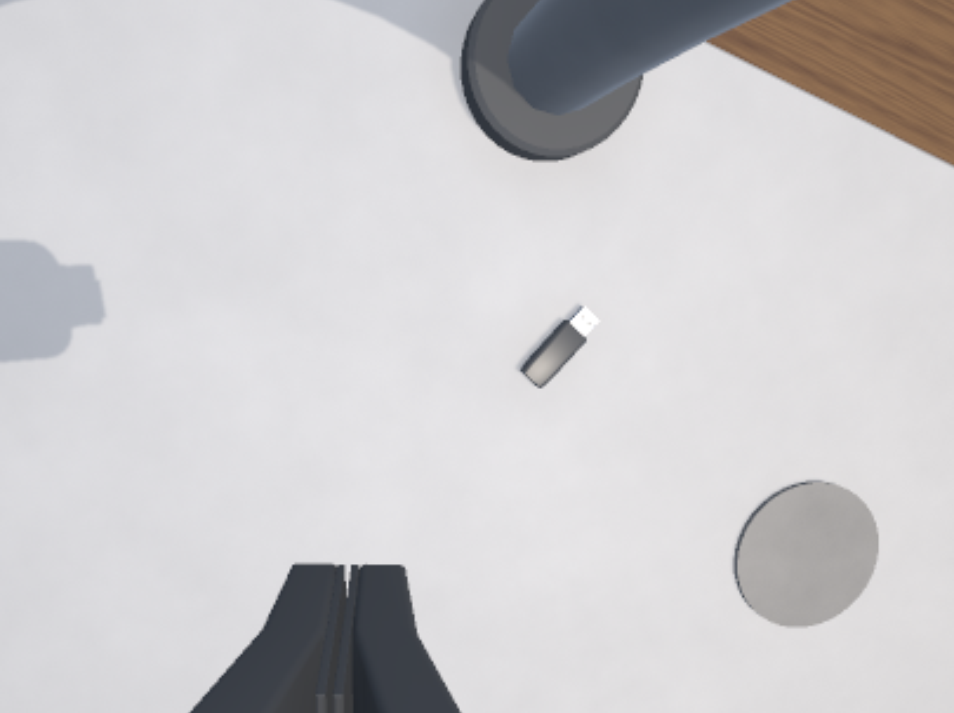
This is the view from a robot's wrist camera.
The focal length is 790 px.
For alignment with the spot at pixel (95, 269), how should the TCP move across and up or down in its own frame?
5.8 inches to the left; 0.3 inches up.

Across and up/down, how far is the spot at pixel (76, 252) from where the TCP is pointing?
6.2 inches to the left; 0.7 inches up.

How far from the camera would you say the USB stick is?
Approx. 16.8 inches.

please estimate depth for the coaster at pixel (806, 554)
Approx. 18.8 inches.

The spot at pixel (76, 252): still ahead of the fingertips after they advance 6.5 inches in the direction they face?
Yes.

